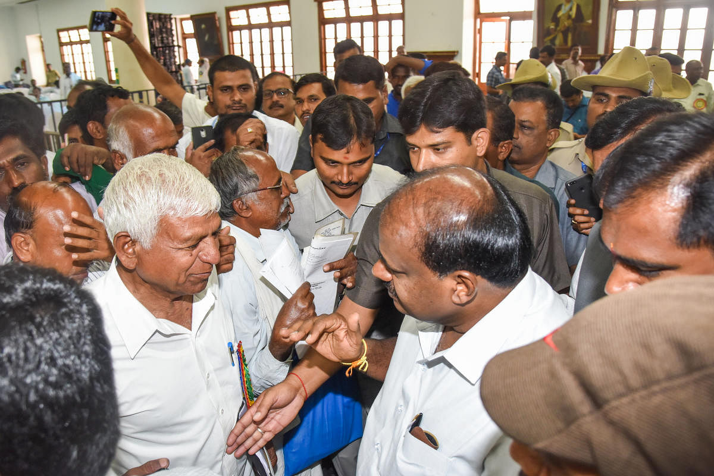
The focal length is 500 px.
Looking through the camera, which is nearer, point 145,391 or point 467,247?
point 467,247

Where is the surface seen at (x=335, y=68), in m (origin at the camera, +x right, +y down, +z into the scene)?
(-0.18, -1.46, 4.34)

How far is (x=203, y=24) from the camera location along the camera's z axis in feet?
56.7

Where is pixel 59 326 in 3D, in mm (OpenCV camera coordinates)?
(-468, 139, 790)

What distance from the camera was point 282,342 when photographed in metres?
1.81

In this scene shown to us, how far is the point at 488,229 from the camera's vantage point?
48.1 inches

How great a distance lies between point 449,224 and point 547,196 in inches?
40.5

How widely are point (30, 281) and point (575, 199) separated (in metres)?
2.20

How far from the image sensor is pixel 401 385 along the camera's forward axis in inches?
58.8

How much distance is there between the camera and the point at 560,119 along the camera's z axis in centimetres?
338

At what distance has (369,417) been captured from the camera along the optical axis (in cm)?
159

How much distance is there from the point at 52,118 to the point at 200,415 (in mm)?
10103

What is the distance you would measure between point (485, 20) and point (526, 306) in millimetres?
13468

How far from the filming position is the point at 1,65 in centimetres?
2222

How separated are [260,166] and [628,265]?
154 centimetres

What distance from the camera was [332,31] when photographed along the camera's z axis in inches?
598

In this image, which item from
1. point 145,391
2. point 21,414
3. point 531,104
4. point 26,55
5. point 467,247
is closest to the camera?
point 21,414

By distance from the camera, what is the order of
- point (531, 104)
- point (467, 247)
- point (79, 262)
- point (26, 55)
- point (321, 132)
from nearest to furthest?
point (467, 247) < point (79, 262) < point (321, 132) < point (531, 104) < point (26, 55)

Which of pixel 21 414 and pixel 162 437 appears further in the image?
pixel 162 437

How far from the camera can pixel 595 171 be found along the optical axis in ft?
6.68

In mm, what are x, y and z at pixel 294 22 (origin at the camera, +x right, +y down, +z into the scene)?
(-1959, -6731, 15680)

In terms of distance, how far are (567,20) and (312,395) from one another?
12.2 metres

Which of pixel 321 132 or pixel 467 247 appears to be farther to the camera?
pixel 321 132
